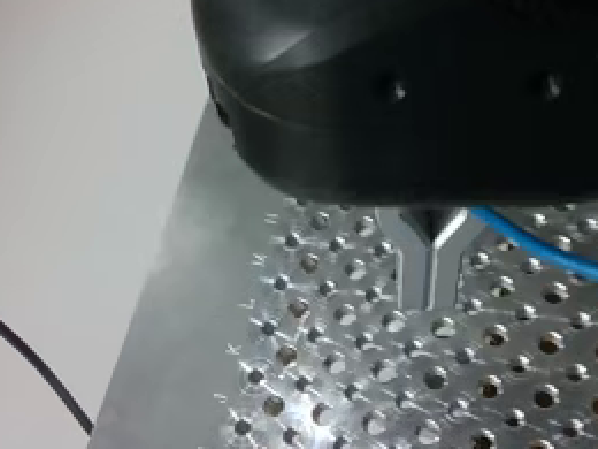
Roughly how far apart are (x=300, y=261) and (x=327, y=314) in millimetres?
28

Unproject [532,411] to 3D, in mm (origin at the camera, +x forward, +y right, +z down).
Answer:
(241, 83, 66)

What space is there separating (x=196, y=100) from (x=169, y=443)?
6.72 inches

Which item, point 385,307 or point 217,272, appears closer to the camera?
point 385,307

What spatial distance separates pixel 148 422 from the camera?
28.2 cm

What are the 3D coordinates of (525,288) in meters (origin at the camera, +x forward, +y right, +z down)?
(0.262, 0.087, 0.025)

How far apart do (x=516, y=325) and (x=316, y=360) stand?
7.9cm

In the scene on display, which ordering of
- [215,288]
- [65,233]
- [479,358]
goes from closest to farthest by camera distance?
[479,358] → [215,288] → [65,233]

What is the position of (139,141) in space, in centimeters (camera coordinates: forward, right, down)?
(36.0, -7.9, -4.1)

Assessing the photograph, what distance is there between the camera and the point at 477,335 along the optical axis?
0.851 feet

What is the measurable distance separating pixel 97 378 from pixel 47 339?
0.035m

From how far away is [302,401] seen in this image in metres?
0.268

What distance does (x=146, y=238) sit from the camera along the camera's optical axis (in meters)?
0.333

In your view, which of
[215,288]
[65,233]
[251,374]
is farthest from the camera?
[65,233]

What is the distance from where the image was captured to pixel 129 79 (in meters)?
0.384

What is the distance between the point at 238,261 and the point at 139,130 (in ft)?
0.332

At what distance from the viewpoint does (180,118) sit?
1.176 ft

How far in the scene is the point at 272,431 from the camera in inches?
10.47

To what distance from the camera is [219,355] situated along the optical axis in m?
0.287

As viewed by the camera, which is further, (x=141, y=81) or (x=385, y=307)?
(x=141, y=81)

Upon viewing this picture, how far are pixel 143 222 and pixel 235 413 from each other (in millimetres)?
109

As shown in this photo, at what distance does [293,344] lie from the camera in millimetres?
280

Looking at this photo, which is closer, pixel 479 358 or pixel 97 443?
pixel 479 358
